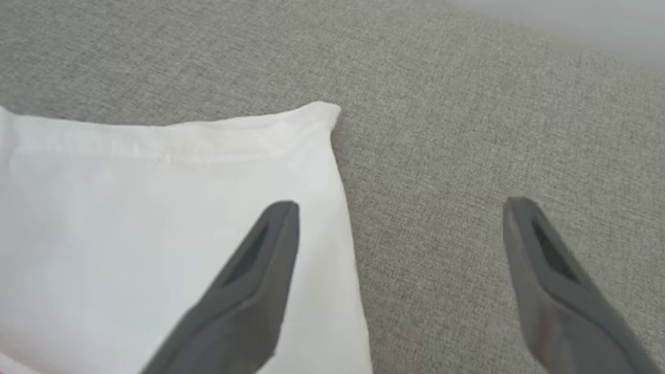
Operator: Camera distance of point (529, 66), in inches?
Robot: It's roughly 9.6 in from the lens.
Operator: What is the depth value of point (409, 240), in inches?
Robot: Roughly 7.2 in.
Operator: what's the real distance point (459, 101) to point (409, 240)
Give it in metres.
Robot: The distance is about 0.076 m.
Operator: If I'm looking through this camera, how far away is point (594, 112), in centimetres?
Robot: The camera is 22.4 cm from point (594, 112).
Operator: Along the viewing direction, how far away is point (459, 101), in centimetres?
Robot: 22.4 cm or so.
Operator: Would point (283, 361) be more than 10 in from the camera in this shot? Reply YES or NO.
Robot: NO
